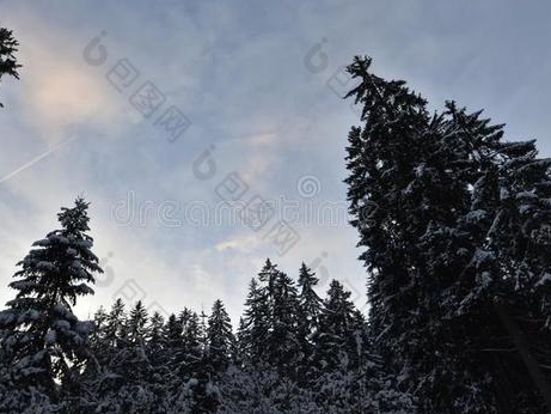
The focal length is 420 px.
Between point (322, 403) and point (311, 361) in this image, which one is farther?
point (311, 361)

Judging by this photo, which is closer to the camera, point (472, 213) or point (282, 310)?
point (472, 213)

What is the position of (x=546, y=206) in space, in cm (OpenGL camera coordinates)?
(900, 4, -1490)

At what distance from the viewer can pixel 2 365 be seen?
1094cm

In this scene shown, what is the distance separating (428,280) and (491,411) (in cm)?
493

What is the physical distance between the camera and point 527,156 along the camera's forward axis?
1621 centimetres

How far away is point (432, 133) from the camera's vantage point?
18390mm

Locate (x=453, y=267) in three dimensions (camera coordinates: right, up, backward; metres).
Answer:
(6.81, -2.31, -16.99)

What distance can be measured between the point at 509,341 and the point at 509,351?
26.4 inches

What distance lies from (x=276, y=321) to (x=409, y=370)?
854 inches

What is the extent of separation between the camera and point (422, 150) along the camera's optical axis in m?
18.0

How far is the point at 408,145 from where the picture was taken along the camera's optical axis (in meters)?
18.5

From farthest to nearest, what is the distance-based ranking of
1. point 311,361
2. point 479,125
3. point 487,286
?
point 311,361 → point 479,125 → point 487,286

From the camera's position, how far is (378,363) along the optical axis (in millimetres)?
39905

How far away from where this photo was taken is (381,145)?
18923mm

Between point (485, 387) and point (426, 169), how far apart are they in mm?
8164

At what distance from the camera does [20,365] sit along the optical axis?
16508mm

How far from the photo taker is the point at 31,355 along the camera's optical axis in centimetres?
1720

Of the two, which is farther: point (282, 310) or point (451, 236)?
point (282, 310)

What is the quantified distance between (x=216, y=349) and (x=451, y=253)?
21870 mm

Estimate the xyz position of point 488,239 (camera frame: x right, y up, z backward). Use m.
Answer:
(7.39, -1.13, -15.47)

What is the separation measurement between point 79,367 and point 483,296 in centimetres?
1647

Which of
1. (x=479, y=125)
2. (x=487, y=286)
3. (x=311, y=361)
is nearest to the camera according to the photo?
(x=487, y=286)
